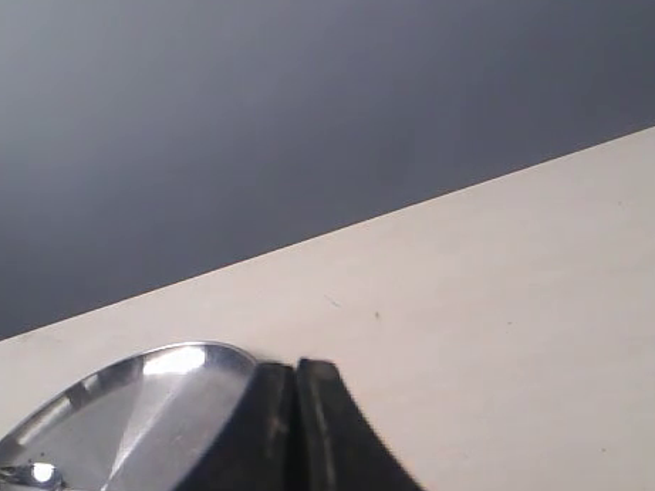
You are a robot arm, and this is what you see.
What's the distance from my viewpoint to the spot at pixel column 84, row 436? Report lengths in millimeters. Somewhere near 522 millimeters.
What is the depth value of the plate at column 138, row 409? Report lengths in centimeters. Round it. Roughly 55 centimeters.
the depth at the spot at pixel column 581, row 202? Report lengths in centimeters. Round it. Maybe 59 centimeters.
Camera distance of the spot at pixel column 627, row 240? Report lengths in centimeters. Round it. 52 centimeters or so.
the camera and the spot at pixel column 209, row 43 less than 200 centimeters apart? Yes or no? Yes
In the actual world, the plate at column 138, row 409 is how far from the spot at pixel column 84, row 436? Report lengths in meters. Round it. Around 0.04 meters.
